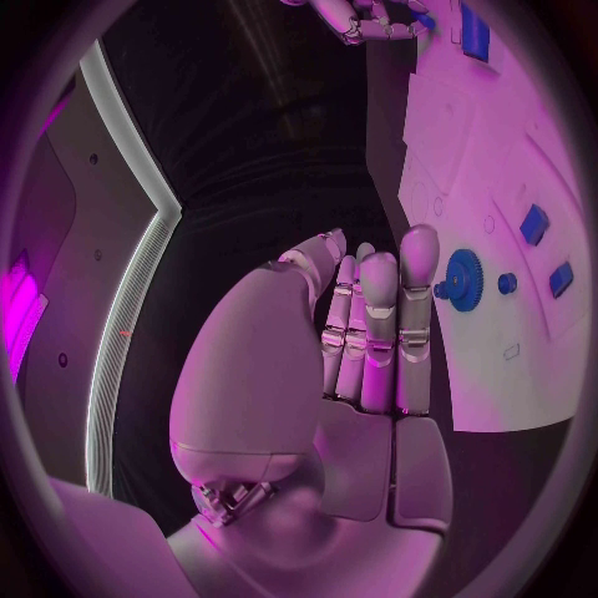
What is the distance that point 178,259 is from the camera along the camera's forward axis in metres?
1.063

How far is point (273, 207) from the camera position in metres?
1.012

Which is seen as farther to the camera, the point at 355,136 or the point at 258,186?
the point at 258,186

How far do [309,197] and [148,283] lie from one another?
4.504ft

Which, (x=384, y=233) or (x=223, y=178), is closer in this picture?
(x=384, y=233)

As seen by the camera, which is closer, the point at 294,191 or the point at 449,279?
the point at 449,279

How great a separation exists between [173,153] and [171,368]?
142.4 cm

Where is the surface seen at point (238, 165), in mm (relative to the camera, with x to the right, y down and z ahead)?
(-486, -835, 1099)

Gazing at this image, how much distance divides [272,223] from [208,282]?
0.470 m

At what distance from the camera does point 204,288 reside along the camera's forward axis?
901mm

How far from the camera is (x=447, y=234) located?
17.5 centimetres

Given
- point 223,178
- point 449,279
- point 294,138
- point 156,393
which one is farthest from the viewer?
point 223,178

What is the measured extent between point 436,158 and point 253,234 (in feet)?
3.114

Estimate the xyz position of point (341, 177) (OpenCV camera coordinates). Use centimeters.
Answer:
(26.3, -63.9, 97.6)

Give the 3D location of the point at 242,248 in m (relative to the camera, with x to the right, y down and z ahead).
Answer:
(-0.349, -0.242, 0.944)

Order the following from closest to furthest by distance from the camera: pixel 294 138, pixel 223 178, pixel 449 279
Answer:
pixel 449 279, pixel 294 138, pixel 223 178

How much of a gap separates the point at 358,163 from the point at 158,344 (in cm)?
161.1

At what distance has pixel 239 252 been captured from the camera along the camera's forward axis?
0.939m

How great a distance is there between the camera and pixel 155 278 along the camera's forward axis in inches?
41.96

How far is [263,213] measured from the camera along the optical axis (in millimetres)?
1014

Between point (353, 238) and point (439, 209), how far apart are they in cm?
63.5

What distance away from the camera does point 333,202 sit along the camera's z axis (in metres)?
0.920

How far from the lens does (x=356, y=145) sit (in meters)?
0.887
